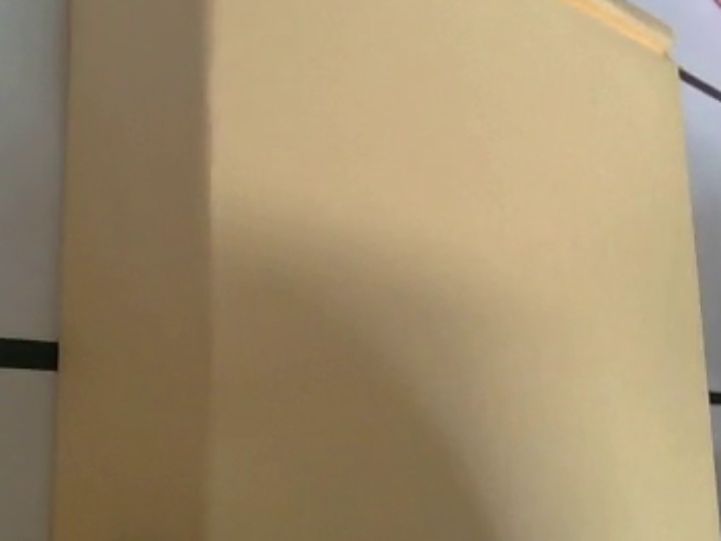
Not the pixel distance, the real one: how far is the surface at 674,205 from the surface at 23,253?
about 11.2cm
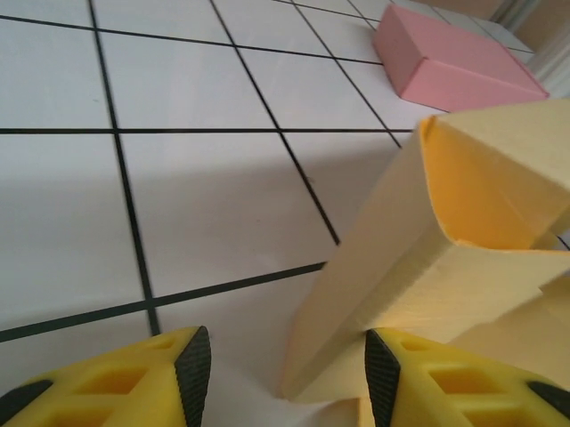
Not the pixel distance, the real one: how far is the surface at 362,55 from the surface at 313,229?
about 24.4cm
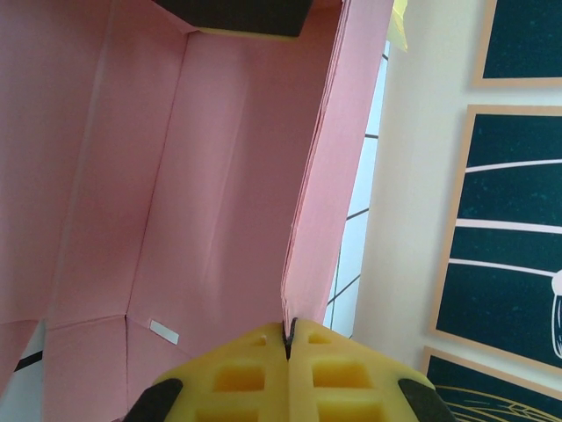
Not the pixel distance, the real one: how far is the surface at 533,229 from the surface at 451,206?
about 9.8cm
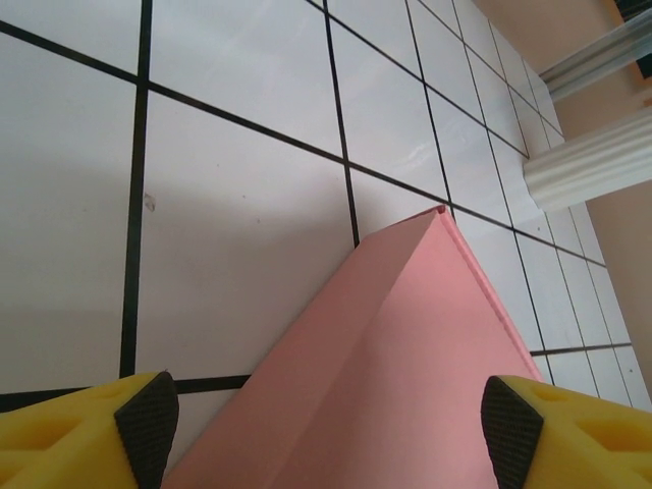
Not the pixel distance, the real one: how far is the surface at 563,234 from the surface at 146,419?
about 46.6cm
